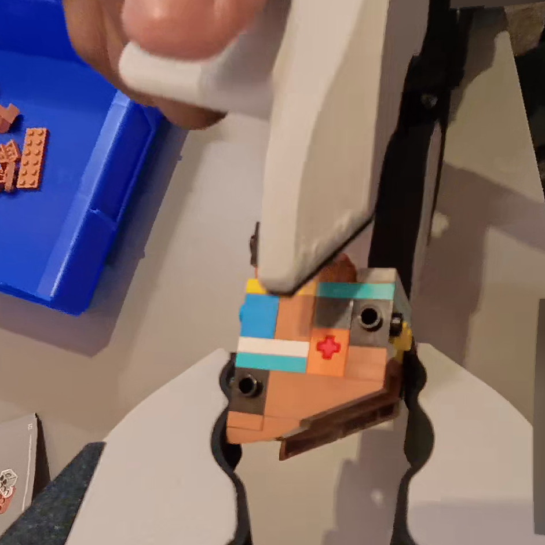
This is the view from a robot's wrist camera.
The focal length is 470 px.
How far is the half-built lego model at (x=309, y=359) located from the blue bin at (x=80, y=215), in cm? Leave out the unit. 24.7
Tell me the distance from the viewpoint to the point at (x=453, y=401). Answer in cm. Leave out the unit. 9.5
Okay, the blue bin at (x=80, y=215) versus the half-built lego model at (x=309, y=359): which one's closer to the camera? half-built lego model
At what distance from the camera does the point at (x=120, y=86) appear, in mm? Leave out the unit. 167
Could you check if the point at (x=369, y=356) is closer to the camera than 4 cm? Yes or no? no
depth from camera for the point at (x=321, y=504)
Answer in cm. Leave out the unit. 24.9
